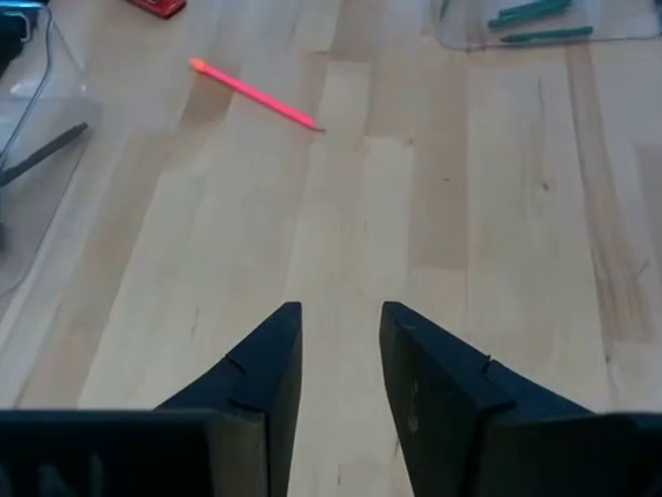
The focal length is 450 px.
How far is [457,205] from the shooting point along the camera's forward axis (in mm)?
390

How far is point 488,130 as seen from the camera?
1.400 feet

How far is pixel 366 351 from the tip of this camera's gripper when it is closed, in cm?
23.3

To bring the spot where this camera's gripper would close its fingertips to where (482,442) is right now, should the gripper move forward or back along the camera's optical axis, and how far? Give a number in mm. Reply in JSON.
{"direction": "back", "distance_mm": 49}

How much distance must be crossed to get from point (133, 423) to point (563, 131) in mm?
467

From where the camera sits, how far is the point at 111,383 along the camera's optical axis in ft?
1.08

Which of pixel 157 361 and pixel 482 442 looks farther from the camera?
pixel 157 361

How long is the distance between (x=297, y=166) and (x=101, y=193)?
189 mm

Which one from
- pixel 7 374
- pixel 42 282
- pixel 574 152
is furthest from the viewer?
pixel 574 152

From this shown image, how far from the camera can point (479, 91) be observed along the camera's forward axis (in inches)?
17.70

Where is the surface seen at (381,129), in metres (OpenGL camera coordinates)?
(0.047, 0.114, -0.434)

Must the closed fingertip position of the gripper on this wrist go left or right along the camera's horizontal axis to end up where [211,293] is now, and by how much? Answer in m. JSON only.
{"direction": "left", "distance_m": 0.101}

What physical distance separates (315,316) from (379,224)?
0.322 feet

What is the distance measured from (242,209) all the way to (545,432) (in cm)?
36.8

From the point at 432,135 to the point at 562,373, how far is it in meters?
0.23

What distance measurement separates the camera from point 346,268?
0.37 meters

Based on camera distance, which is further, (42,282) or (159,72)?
(159,72)

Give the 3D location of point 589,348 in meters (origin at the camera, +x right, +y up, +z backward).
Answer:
(0.185, -0.072, -0.331)

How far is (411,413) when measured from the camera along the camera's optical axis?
8.5 cm

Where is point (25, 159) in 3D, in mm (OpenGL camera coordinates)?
(-313, 91, -434)

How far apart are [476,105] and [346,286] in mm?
227

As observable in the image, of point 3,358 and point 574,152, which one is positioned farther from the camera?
point 574,152

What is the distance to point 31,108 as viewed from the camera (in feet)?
1.54

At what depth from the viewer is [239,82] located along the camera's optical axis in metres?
0.47

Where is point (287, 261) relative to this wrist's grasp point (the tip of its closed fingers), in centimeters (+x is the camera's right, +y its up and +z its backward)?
(-3.9, 0.9, -26.2)

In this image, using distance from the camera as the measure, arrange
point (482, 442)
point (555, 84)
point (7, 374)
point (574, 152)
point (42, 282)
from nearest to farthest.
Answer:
point (482, 442), point (7, 374), point (42, 282), point (574, 152), point (555, 84)

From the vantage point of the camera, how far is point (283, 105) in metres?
0.45
